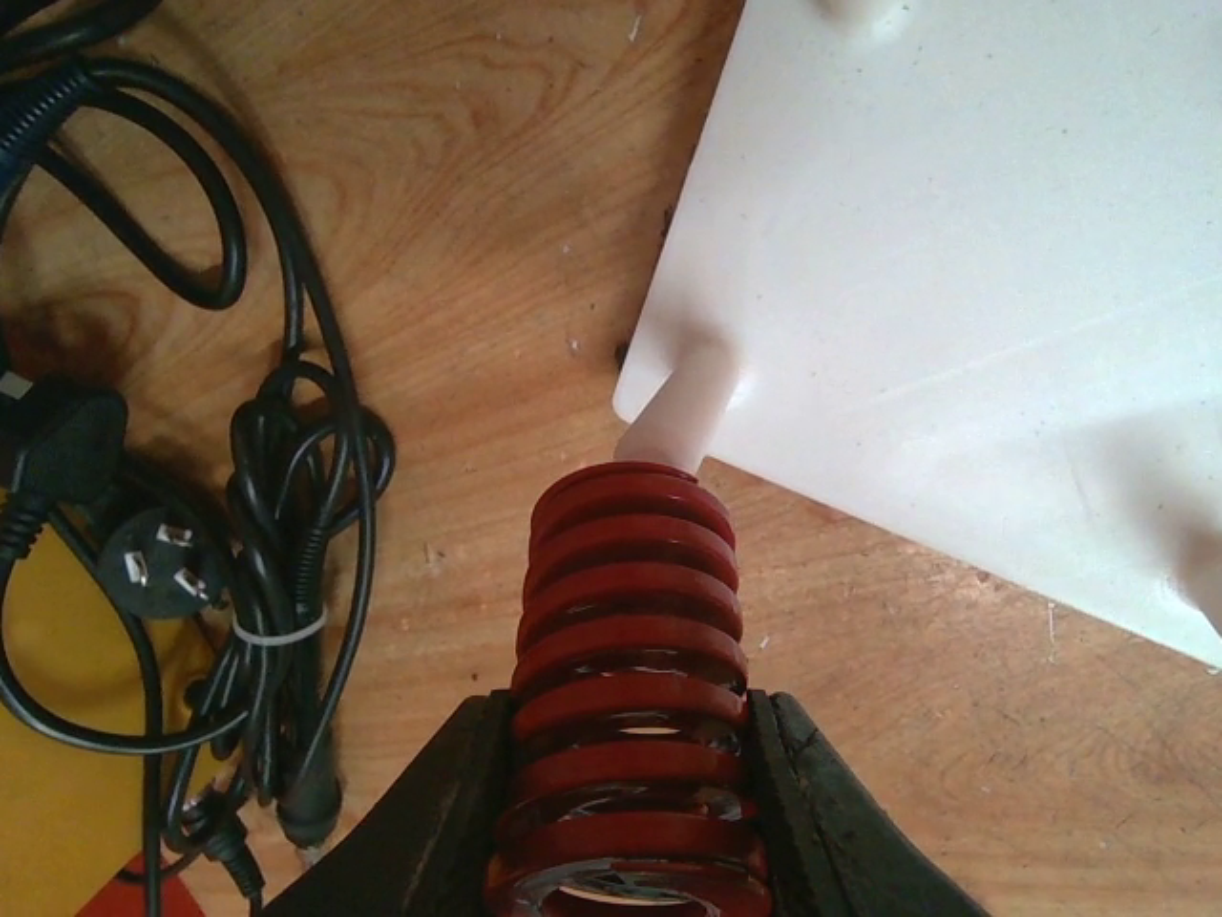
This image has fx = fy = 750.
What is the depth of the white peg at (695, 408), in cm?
14.6
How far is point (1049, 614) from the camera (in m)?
0.19
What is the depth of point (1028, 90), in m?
0.14
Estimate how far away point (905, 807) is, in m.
0.23
